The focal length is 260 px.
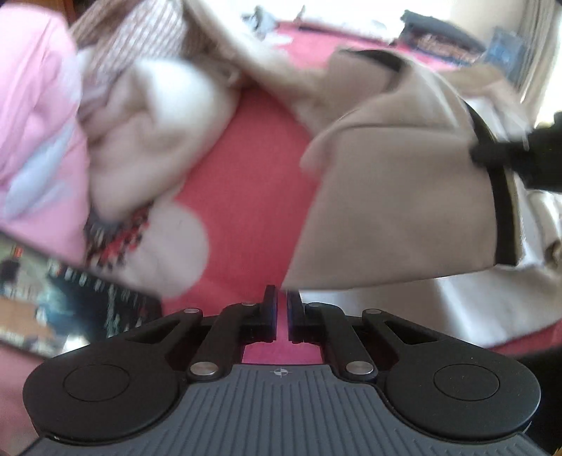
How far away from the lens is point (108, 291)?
6.48 inches

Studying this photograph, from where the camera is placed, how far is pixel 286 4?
1056mm

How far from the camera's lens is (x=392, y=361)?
0.065 meters

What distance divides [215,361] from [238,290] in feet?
0.447

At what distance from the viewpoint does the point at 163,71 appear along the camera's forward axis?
20.3 centimetres

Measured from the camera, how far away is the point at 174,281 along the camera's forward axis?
0.654ft

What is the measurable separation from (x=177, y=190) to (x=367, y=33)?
0.695 meters

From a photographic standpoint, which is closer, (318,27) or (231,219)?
(231,219)

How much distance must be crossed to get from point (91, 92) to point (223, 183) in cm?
17.8

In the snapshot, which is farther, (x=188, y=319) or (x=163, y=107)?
(x=163, y=107)

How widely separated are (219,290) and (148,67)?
0.220m

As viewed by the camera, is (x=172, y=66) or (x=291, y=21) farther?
(x=291, y=21)

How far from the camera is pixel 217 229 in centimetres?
22.4

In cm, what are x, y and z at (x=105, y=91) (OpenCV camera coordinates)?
(-18.1, -14.2, 19.5)

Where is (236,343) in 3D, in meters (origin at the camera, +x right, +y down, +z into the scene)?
(-0.014, 0.035, 0.074)

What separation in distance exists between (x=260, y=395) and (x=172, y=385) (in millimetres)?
22

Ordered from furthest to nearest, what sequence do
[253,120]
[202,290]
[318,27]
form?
[318,27] → [253,120] → [202,290]

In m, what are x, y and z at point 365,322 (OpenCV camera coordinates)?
(0.030, 0.033, 0.088)

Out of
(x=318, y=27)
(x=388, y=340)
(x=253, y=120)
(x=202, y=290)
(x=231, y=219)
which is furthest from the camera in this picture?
(x=318, y=27)

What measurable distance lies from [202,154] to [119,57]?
13.9cm

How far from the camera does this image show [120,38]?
0.529ft

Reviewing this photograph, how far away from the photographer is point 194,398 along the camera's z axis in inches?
1.95

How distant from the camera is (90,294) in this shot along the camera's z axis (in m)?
0.150
